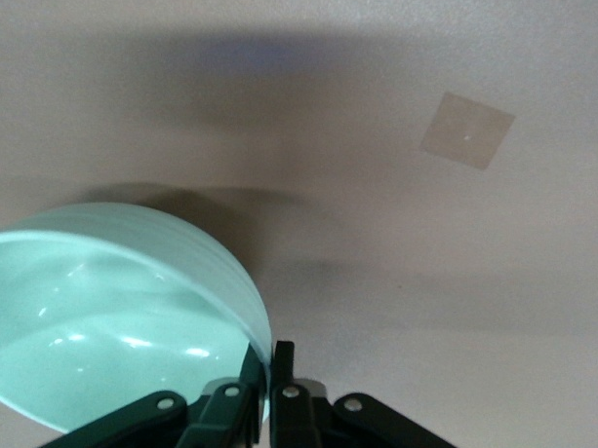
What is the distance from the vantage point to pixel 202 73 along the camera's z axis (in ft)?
0.477

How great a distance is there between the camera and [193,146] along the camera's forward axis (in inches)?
6.28

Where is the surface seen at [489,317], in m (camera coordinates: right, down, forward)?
(0.097, 0.048, 0.192)

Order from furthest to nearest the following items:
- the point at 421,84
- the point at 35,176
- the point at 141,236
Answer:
the point at 35,176, the point at 421,84, the point at 141,236

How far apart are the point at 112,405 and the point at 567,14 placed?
0.245 metres

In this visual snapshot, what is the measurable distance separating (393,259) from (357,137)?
6.2cm

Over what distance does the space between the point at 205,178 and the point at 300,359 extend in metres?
0.118

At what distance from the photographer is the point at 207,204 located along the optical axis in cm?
17.2

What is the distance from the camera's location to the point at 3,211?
0.182 meters

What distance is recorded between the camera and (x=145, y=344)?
19.1 cm

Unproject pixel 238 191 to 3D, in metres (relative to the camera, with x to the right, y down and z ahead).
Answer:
(-0.027, -0.014, 0.168)

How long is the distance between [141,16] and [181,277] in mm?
97

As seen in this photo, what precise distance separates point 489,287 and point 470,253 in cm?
2.3

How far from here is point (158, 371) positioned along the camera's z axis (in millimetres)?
189

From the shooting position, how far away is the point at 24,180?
0.567ft

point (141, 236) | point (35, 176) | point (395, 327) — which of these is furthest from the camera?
point (395, 327)

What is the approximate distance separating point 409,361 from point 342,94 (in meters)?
0.150

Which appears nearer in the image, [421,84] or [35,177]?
[421,84]

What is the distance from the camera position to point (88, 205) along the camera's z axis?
13.6 centimetres

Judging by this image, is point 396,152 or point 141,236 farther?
point 396,152

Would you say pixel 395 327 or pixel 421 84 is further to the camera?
pixel 395 327

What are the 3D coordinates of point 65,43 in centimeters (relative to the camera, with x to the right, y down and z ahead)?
(-8.9, -6.9, 14.3)

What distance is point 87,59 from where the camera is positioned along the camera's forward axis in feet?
0.478
